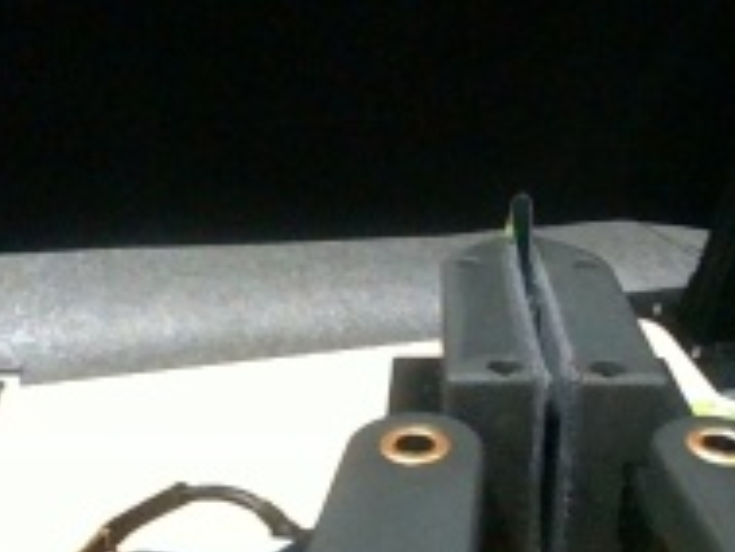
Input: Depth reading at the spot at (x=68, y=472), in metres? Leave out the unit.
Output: 0.52
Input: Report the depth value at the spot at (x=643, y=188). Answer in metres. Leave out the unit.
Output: 1.62
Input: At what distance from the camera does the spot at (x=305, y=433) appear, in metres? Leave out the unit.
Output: 0.56
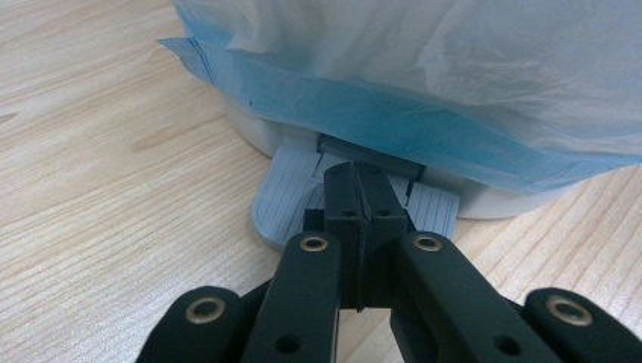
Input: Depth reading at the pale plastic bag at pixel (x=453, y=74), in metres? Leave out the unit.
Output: 0.07
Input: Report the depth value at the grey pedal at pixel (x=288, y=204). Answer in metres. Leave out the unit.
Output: 0.10
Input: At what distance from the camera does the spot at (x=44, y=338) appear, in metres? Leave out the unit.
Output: 0.10
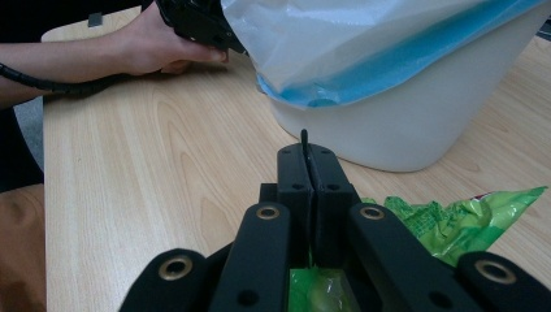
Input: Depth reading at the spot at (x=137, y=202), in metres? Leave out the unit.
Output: 0.25
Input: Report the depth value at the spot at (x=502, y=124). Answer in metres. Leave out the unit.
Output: 0.28
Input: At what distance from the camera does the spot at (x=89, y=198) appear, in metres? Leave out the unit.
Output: 0.25
